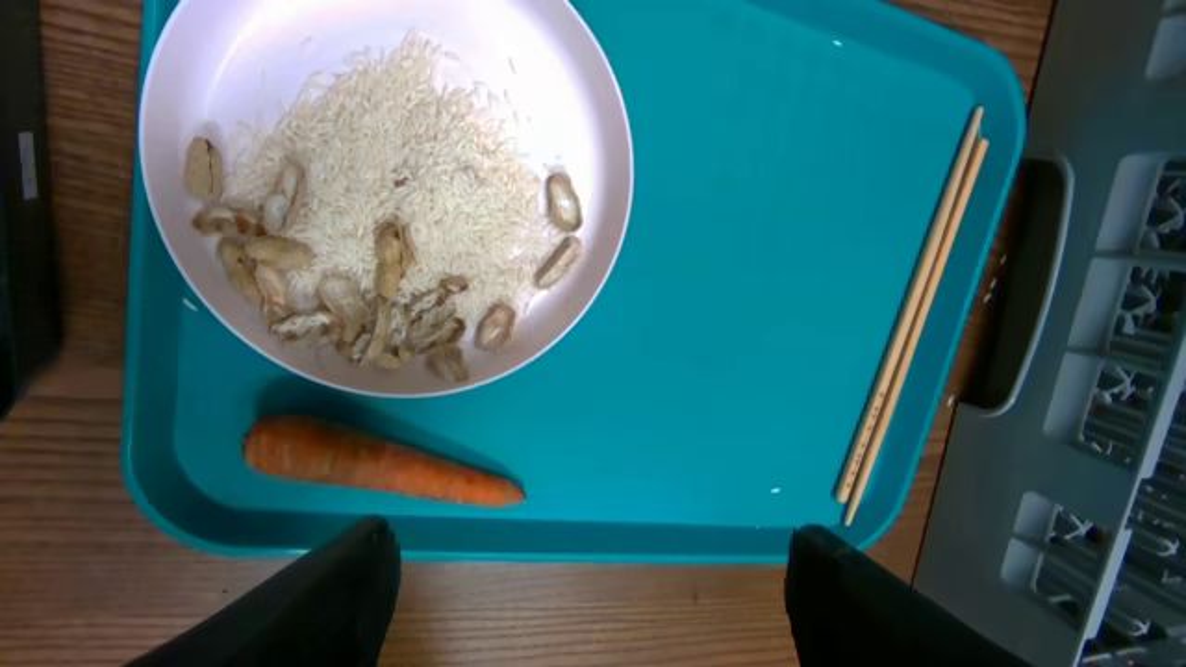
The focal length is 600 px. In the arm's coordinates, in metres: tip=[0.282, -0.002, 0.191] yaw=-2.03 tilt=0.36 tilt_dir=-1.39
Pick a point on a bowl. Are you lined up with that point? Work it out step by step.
Bowl: pixel (241, 52)
Spot straight below the gripper: (471, 311)
Gap right in the image: about -0.082 m
Gap up in the image: about 0.103 m
Image right, in the arm's axes = (cos(yaw), sin(yaw)) = (cos(-2.03), sin(-2.03)) = (-0.443, -0.896)
Image up, in the arm's axes = (-sin(yaw), cos(yaw)) = (0.896, -0.443)
Move = gap right * image right + gap up * image up = -0.082 * (-0.443, -0.896) + 0.103 * (0.896, -0.443) = (0.129, 0.028) m
Goal = tip + move = (0.282, -0.002) + (0.129, 0.028) = (0.411, 0.026) m
Distance to move = sqrt(0.129^2 + 0.028^2) = 0.132 m
Lined up (within 0.02 m)? 0.132 >= 0.02, so no
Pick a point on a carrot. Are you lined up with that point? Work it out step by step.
Carrot: pixel (299, 447)
Spot straight below the gripper: (471, 311)
Gap right in the image: about -0.074 m
Gap up in the image: about -0.050 m
Image right, in the arm's axes = (cos(yaw), sin(yaw)) = (cos(-2.03), sin(-2.03)) = (-0.443, -0.896)
Image up, in the arm's axes = (-sin(yaw), cos(yaw)) = (0.896, -0.443)
Move = gap right * image right + gap up * image up = -0.074 * (-0.443, -0.896) + (-0.050) * (0.896, -0.443) = (-0.012, 0.088) m
Goal = tip + move = (0.282, -0.002) + (-0.012, 0.088) = (0.270, 0.086) m
Distance to move = sqrt((-0.012)^2 + 0.088^2) = 0.089 m
Lined up (within 0.02 m)? 0.089 >= 0.02, so no
